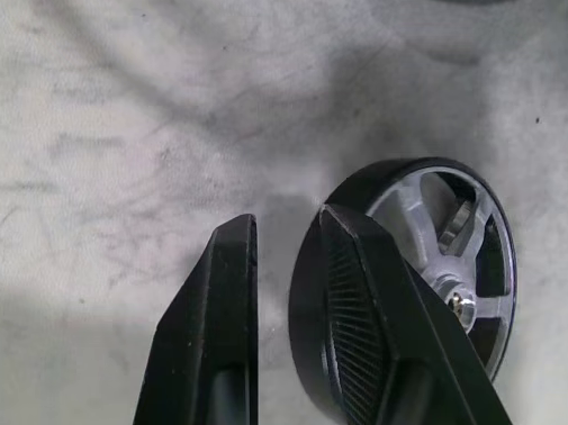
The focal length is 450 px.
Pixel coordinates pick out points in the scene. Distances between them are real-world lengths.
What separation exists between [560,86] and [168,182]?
0.150 m

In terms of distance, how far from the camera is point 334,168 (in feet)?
0.468

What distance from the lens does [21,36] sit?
4.20 inches

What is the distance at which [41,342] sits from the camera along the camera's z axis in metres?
0.120

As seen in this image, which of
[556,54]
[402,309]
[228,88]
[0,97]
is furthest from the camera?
[556,54]

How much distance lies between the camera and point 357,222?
9.0cm

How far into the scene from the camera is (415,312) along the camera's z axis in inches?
2.63

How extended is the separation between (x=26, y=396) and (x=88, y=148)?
71 mm

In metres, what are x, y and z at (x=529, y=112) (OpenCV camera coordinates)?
(0.091, -0.037, 0.169)

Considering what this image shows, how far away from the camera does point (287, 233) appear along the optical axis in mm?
139

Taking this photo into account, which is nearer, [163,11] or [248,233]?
[248,233]

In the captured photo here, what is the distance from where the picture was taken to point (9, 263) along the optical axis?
114 mm

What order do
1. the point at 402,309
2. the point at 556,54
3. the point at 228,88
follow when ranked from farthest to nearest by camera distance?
the point at 556,54 > the point at 228,88 > the point at 402,309

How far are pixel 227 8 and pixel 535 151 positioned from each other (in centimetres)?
12.7

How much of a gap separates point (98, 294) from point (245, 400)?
0.078m

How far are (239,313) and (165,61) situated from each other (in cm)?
8.3

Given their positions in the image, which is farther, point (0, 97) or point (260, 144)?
point (260, 144)

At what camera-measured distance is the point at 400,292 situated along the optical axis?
0.229ft

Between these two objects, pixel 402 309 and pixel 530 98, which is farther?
pixel 530 98

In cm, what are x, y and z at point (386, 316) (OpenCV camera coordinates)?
(1.5, 1.5, 6.6)

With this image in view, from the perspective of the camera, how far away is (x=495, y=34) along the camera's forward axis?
15.7 centimetres

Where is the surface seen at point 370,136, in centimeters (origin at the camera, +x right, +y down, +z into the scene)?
(2.8, -2.5, 14.6)

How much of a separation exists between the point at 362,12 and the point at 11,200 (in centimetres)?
11.7
